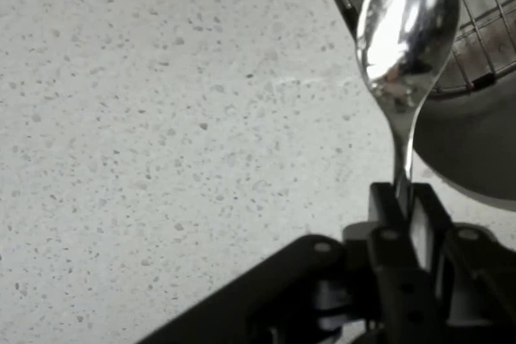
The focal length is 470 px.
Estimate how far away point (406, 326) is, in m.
0.086
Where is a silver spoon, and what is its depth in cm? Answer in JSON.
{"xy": [410, 17], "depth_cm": 15.2}
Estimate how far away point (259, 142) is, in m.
0.247
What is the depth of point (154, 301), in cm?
27.8
